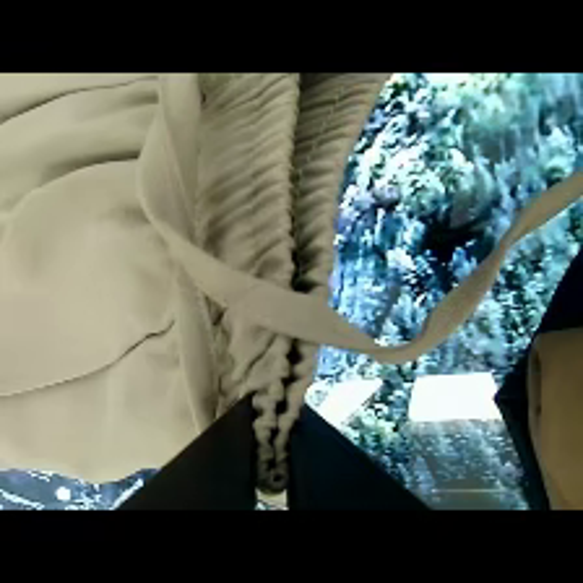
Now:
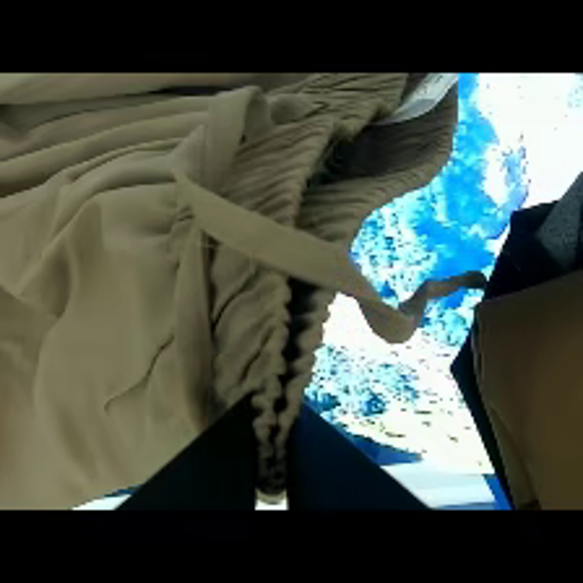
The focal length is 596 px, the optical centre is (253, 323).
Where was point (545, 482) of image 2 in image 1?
out of view
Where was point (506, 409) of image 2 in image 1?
[570, 483]
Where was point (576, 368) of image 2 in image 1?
out of view
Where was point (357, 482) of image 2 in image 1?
on the gripper
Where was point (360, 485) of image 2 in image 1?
on the gripper
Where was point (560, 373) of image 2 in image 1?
out of view
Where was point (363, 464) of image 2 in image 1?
on the gripper
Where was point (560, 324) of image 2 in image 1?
out of view
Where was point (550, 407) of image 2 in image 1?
out of view
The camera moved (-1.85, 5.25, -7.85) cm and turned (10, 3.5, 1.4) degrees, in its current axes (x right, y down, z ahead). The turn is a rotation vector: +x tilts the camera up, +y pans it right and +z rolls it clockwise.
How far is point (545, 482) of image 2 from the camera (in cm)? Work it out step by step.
Match in image 1: out of view, so can't triangulate
Depth ≈ 29.6 cm
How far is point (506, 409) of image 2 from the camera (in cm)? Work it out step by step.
Match in image 1: (570, 483)
Lens distortion: small
Without the rotation = (570, 483) rotated by (-10, -3.5, -1.4) degrees = (548, 586)
Shift in y = 586 - 409 = 177 px
Pixels from centre = 586 - 323 = 263 px
Depth = (focal length · move down - pixels from centre · move ahead) / shift = (596 · 5.25 - 263 · (-7.85)) / 177 = (3129 - (-2064.55)) / 177 = 5193.55 / 177 = 29.3 cm
